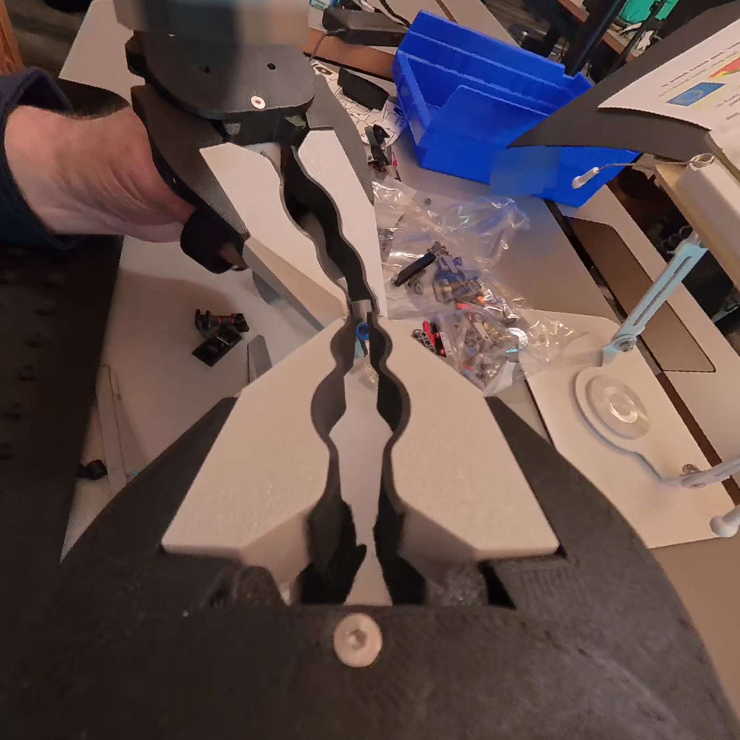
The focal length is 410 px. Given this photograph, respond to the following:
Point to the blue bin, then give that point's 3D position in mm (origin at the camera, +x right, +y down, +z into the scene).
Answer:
(481, 109), at (123, -291, 444)

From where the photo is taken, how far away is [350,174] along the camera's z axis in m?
0.183

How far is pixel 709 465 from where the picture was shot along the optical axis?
15.30 inches

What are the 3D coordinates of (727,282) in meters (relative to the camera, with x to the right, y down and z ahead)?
(1.475, -0.371, 1.702)

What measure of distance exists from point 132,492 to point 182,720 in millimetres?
39

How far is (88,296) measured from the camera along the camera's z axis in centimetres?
25.2

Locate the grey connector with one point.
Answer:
(361, 308)

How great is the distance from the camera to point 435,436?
0.279 feet

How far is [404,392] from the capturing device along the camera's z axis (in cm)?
9.7

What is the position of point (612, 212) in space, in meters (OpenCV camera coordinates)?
(0.375, -0.247, 0.632)

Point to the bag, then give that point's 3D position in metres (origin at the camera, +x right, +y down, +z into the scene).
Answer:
(460, 288), at (0.086, -0.081, 0.393)

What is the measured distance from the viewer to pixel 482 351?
0.353 m

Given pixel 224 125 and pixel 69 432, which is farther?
pixel 69 432

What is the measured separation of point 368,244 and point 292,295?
42 millimetres

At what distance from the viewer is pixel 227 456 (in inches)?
3.12

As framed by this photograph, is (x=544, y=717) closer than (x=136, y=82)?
Yes

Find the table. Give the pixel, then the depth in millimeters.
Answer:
(171,377), 260 millimeters

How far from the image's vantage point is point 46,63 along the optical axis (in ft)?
4.762

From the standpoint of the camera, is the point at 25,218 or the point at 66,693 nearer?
the point at 66,693

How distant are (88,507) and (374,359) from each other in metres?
0.184

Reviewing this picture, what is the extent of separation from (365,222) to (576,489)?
14.2cm
